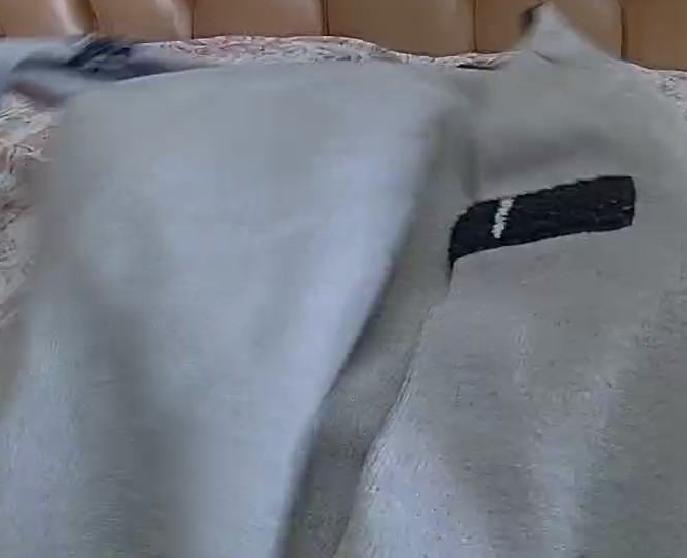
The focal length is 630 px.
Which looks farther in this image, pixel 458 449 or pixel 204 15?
pixel 204 15

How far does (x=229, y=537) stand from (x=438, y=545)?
0.129 feet

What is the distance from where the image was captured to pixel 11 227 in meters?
0.304

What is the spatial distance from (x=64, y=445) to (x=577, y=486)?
0.104 metres

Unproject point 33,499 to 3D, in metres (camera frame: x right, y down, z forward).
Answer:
(-0.065, 0.042, 0.114)

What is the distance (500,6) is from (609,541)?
1.579 feet

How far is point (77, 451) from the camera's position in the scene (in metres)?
0.122

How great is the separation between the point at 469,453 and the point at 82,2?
0.595 metres

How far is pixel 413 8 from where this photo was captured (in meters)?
0.497

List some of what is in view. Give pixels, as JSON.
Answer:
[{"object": "grey cardigan", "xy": [363, 420]}]

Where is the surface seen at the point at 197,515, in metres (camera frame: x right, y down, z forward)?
(-0.028, 0.043, 0.111)

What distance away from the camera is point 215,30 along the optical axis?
0.541 metres

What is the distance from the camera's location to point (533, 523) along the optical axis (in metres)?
0.100

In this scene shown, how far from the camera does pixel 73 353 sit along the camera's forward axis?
136 mm

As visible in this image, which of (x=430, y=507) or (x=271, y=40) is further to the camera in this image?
(x=271, y=40)

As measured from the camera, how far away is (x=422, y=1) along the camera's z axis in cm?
49.2

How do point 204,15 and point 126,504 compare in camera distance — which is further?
point 204,15

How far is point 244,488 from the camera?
116 mm
